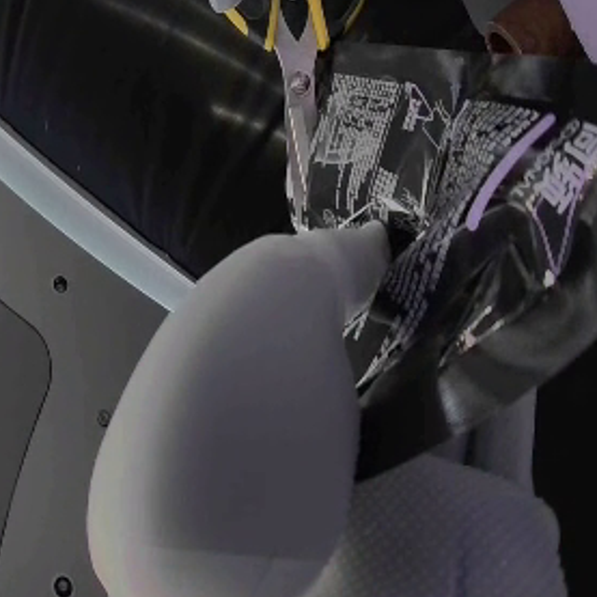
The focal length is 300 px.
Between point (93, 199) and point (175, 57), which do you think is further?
point (93, 199)

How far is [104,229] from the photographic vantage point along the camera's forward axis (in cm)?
139.5

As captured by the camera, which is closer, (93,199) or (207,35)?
(207,35)

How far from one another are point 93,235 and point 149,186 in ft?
1.265

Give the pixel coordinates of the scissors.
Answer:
[298,70]

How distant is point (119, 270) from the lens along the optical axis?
4.589 ft

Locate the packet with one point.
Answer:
(494, 214)

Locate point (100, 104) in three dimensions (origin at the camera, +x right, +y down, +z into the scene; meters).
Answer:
(-0.949, -0.733, 1.093)

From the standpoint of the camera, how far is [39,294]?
1064 mm

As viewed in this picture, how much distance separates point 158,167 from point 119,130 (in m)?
0.249

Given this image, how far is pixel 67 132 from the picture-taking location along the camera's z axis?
3.807 feet

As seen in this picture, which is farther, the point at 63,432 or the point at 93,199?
the point at 93,199

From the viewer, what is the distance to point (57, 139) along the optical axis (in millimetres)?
1175

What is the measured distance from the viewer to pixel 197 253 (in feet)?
5.331

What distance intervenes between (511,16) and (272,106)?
106.4 cm

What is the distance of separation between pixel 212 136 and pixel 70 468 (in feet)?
4.339

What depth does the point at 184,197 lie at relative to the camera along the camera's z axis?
139.2cm

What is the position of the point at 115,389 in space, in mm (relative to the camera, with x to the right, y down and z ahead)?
(-865, 345, 1207)

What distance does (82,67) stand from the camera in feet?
3.214
